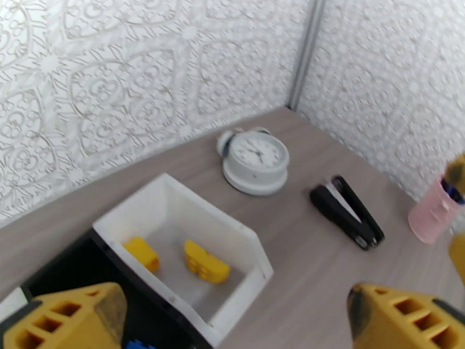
Along the approach axis only, how far from the fingertips to the yellow lego at (203,263), in cm?
=> 16
Estimate the left/right move needed to align the gripper with the yellow lego at (203,263). [cm] Count right as positive.
=> -4
